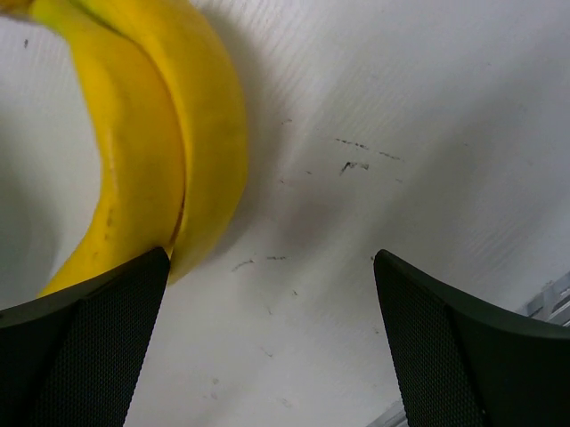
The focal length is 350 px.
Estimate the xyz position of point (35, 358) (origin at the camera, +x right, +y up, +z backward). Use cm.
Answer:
(-5.3, -2.9, -7.2)

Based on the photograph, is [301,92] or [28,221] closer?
[301,92]

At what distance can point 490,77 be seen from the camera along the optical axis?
151 mm

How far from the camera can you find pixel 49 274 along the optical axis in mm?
228

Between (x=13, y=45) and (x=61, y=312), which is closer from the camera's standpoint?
(x=61, y=312)

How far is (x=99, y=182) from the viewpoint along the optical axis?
0.196 m

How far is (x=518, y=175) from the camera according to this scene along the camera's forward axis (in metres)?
0.165

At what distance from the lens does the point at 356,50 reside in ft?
0.503

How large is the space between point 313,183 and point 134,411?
0.236 meters

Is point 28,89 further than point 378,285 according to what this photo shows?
Yes

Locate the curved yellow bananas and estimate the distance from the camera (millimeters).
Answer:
(169, 133), 125 millimeters

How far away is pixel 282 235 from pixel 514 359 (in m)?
0.141

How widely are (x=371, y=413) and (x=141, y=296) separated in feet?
0.630

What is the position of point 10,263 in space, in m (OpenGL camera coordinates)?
(-0.183, -0.030, -0.230)

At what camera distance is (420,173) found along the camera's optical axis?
0.171 metres

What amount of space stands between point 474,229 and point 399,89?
82 millimetres

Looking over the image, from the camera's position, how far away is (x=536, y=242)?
0.579 feet

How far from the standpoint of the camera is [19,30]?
6.68 inches
